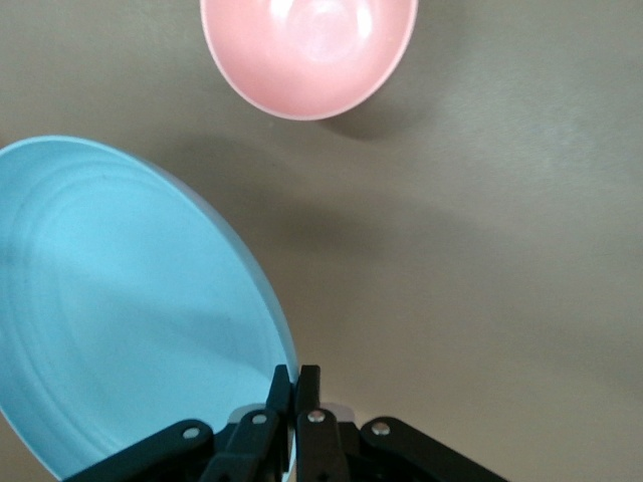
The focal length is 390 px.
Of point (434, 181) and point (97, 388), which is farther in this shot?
point (434, 181)

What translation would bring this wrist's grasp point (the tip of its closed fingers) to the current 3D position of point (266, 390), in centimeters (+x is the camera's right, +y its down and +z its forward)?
(-1.6, 0.9, 1.6)

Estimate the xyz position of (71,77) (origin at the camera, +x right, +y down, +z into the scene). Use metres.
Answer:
(-0.221, -0.144, 0.337)

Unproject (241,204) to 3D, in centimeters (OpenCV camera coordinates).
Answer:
(-7.1, -3.3, 33.7)

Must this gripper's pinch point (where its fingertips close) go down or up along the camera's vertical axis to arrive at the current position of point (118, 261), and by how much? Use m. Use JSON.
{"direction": "up", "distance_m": 0.050}

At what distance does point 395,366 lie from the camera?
350mm

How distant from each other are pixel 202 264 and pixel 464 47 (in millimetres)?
229

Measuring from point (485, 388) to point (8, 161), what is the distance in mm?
364

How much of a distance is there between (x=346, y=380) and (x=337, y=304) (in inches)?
3.08

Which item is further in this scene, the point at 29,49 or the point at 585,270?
the point at 29,49

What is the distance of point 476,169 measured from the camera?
0.288 meters

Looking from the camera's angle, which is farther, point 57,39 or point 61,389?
point 57,39

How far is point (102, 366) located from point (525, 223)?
299 millimetres

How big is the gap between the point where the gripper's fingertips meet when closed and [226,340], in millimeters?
44

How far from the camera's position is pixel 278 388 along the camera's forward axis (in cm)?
13.9

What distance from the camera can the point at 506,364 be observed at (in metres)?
0.327

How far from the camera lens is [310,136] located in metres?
0.307

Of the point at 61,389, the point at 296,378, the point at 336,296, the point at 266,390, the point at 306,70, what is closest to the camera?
the point at 296,378

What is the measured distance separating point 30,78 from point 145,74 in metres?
0.117

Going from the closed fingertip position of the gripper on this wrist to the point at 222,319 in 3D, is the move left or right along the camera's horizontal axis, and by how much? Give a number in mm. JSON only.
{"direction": "left", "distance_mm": 37}

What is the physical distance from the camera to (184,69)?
313 mm

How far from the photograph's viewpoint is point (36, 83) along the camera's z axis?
0.346 metres

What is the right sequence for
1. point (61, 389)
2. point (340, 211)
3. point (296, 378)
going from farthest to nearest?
point (340, 211), point (61, 389), point (296, 378)

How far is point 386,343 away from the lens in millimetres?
346

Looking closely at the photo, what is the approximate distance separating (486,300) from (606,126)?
0.150 metres

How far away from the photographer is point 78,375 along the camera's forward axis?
219 millimetres

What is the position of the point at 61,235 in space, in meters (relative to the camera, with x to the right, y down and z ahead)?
(-0.134, -0.004, 0.197)
